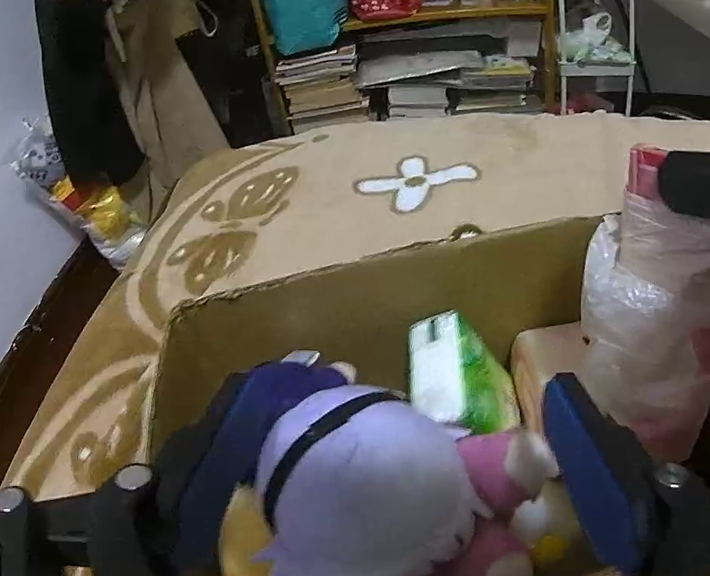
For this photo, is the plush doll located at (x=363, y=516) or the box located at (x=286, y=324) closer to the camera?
the plush doll
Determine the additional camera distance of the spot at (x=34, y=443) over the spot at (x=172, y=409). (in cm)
about 12.7 cm
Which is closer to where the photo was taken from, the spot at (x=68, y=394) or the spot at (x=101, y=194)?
the spot at (x=68, y=394)
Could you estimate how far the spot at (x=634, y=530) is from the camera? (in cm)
about 6.0 cm
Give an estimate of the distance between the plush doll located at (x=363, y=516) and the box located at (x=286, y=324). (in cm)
about 11.5 cm
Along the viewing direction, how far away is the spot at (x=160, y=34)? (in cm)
about 88.8 cm
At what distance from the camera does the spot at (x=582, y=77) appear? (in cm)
about 96.6 cm
